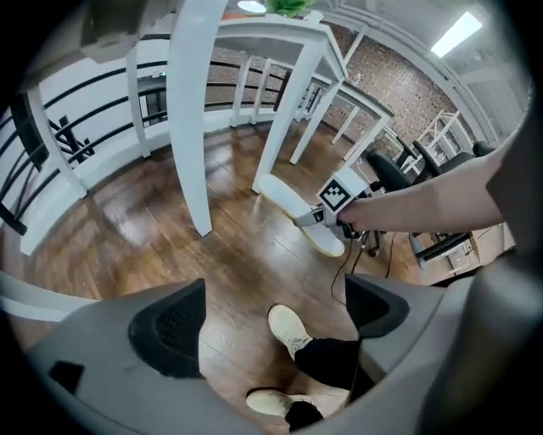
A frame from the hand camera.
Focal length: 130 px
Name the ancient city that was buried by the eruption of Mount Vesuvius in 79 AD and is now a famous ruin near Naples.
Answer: Pompeii
Judging from the image, how far is point x=271, y=126 from point x=168, y=190, in cm? A rough figure will do. Reply in plain English.
Answer: roughly 153 centimeters
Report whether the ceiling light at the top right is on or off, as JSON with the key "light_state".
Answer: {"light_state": "on"}
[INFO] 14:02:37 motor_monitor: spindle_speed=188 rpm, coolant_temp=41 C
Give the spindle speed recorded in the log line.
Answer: The recorded spindle speed is 188 rpm.
Depth of point x=321, y=112 from the viewer, in cm? A rough figure will do. Reply in plain English.
Answer: Around 74 centimeters.
Camera distance of the spot near x=296, y=209, in cm? A rough figure will do. Reply in plain English.
Answer: I'd estimate 39 centimeters.
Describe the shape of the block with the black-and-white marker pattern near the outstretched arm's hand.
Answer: It is shaped like a cube.
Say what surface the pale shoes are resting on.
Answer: On the wooden floor
Q: distance between point x=321, y=112 and the spot near x=296, y=209, in cm? A rough figure will do. Reply in plain English.
Answer: That's roughly 85 centimeters.
